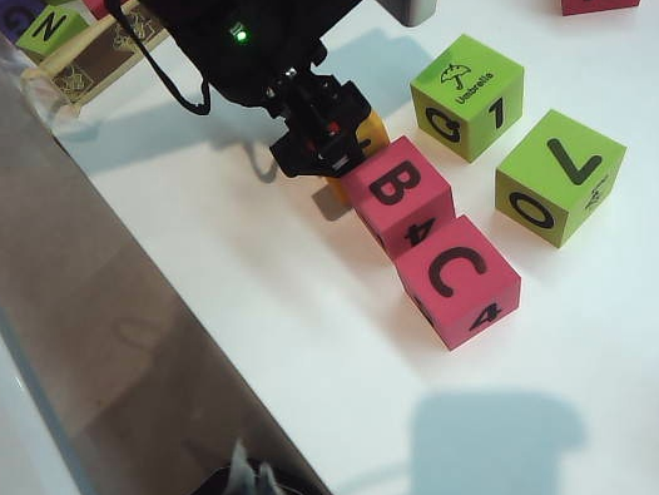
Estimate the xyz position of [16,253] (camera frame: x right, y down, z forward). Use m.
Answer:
(-0.865, 0.017, 1.553)

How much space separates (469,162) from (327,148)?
0.467ft

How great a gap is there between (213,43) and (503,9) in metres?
0.271

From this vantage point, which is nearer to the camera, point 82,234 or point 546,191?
point 546,191

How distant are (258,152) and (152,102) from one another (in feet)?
0.429

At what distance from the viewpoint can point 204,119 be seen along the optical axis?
19.39 inches

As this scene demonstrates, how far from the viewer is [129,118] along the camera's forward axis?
20.38 inches

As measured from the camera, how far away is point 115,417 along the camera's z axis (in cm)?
125.6

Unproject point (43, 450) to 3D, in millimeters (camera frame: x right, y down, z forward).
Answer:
(-207, 147, 402)

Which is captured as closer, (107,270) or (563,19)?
(563,19)

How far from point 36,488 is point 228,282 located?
19.7cm

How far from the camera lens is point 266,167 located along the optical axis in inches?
17.86

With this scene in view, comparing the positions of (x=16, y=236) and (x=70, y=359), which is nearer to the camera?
(x=70, y=359)

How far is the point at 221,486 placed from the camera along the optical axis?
98.3cm

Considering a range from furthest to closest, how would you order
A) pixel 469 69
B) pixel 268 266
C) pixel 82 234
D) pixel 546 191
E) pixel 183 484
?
pixel 82 234, pixel 183 484, pixel 268 266, pixel 469 69, pixel 546 191

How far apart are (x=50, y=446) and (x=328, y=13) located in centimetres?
34.8

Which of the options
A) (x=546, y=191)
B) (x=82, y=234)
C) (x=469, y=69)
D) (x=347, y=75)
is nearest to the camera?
(x=546, y=191)

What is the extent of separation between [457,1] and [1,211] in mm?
1580

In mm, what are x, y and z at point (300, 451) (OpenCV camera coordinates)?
(-19, 129, 355)

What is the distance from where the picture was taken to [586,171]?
12.91 inches

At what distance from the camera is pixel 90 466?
4.017ft

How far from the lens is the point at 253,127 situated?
474mm

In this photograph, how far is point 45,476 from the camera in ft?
1.288
